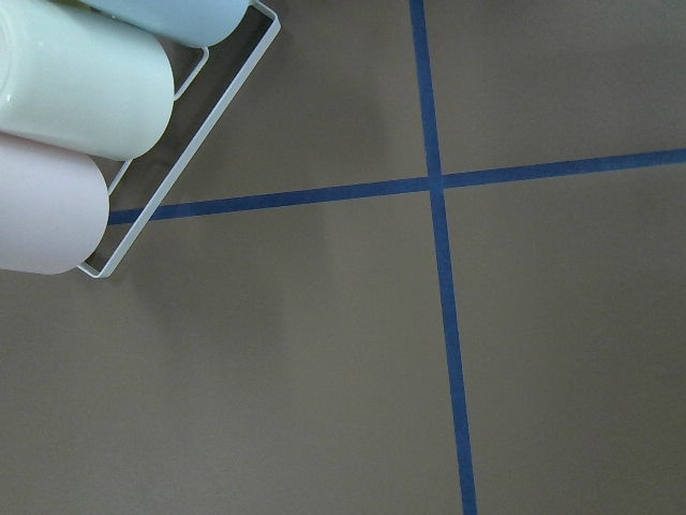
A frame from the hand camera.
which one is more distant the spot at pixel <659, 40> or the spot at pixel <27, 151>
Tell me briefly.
It would be the spot at pixel <659, 40>.
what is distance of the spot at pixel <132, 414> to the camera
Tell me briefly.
It's 36.1 cm away.
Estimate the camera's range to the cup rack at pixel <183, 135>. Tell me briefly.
36.0 cm.
